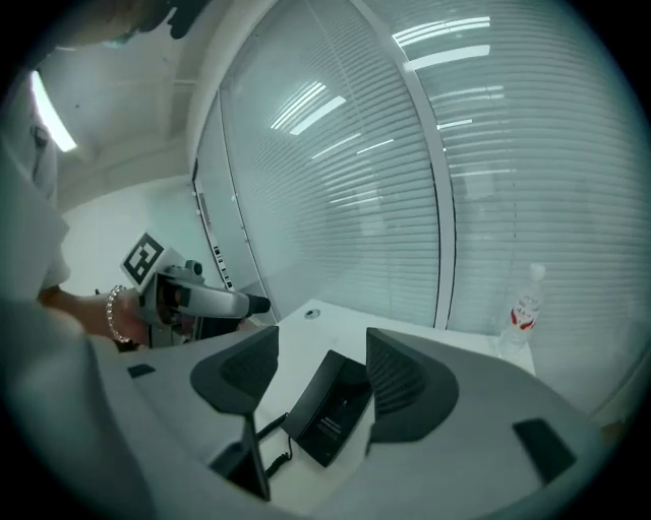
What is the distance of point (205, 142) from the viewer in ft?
3.635

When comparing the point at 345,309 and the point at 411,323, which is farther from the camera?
the point at 345,309

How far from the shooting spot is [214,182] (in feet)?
3.866

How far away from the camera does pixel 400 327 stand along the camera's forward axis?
0.431 m

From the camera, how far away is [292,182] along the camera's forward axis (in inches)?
23.16

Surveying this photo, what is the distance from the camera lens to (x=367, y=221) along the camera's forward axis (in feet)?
1.517

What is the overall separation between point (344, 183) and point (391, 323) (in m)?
0.479

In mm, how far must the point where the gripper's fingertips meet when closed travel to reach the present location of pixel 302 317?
535

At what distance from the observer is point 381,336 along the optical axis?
0.074m

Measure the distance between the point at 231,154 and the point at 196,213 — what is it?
2.105m

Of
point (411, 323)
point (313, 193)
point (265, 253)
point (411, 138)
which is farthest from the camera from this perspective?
point (265, 253)

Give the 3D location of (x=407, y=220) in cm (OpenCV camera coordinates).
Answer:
(22.4, -9.9, 38.9)

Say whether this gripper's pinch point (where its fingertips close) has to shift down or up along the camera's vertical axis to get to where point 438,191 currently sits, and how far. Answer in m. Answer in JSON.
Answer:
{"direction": "up", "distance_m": 0.202}

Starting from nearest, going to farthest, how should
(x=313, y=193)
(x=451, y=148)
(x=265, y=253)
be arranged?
1. (x=451, y=148)
2. (x=313, y=193)
3. (x=265, y=253)

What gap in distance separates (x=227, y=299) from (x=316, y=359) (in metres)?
0.376

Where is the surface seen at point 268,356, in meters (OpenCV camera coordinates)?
(-0.034, 0.058, 0.077)

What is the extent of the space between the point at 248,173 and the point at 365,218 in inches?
29.02

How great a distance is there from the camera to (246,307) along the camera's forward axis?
0.433 feet

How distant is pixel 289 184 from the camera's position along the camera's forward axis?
60.2cm

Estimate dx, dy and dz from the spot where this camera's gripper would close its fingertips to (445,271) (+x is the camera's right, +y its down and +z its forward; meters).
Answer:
(0.311, -0.015, 0.228)

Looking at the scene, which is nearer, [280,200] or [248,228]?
[280,200]

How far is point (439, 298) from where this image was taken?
14.13 inches

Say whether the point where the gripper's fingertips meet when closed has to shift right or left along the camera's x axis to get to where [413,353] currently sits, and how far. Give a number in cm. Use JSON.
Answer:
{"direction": "right", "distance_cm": 4.3}

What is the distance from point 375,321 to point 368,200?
39.4 centimetres

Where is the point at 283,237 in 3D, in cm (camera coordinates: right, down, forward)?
(-21.2, -9.9, 74.6)

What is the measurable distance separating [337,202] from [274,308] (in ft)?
3.144

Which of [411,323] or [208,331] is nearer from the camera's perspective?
[208,331]
